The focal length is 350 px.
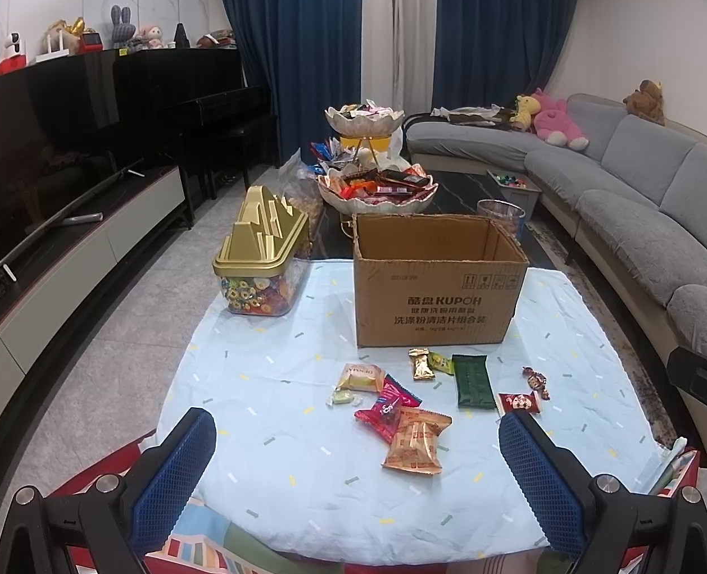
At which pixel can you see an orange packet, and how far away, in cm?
[416,441], 34.4 cm

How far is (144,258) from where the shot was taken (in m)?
1.501

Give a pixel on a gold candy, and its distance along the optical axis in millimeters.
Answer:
(421, 365), 465 millimeters

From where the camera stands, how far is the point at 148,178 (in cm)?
149.3

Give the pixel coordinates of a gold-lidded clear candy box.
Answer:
[263,262]

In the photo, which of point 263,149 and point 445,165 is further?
point 263,149

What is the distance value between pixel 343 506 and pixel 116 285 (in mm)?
1444

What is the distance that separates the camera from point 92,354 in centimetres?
103.2

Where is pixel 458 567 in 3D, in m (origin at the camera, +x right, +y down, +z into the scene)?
(0.138, 0.361, 0.324)

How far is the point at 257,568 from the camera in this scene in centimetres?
25.7

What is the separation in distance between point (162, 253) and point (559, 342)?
5.869 feet

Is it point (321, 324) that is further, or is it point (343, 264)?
point (343, 264)

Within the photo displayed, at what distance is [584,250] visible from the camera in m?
1.307

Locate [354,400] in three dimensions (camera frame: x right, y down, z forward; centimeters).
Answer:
(0.2, 14.5, 42.8)

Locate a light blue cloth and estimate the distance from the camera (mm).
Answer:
[271,470], 345 mm

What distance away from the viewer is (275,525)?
0.290 meters

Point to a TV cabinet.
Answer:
(53, 245)

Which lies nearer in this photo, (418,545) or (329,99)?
(418,545)

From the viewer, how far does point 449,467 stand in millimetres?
345

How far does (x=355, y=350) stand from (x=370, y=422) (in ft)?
0.448

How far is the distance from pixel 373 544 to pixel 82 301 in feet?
4.272

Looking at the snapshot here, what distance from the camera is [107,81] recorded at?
47.06 inches

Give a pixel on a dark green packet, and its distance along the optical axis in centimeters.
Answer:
(472,381), 43.7 centimeters
